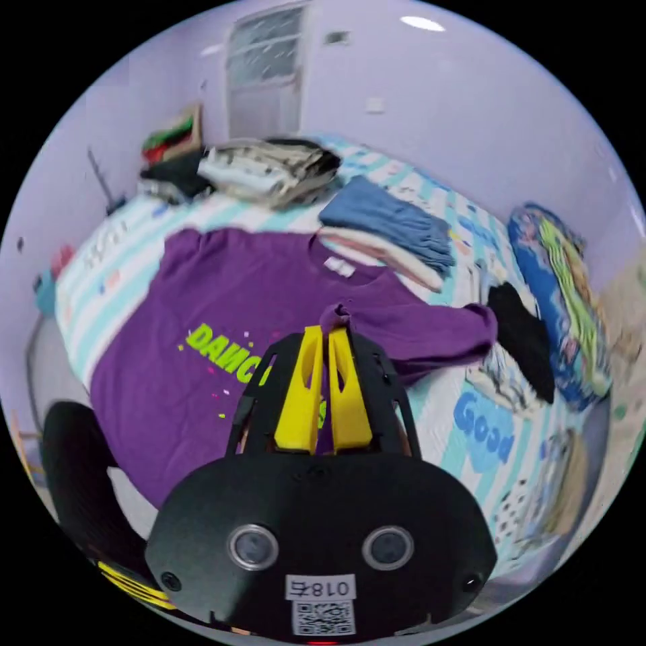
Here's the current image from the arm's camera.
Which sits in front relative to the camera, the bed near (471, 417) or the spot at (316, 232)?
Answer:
The bed near (471, 417).
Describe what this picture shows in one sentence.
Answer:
A black gripper with yellow fingers holds part of a purple shirt spread out on a striped bed, with piles of other clothes around it.
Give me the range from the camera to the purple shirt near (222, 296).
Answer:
11.5 inches.
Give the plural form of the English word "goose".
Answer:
Geese
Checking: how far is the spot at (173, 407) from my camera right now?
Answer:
7.9 inches.
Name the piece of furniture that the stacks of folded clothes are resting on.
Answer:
The bed
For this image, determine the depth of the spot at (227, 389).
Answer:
9.2 inches.
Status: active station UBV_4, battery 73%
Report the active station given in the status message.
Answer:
UBV_4
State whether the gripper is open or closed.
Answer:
The gripper is closed, pinching some fabric.
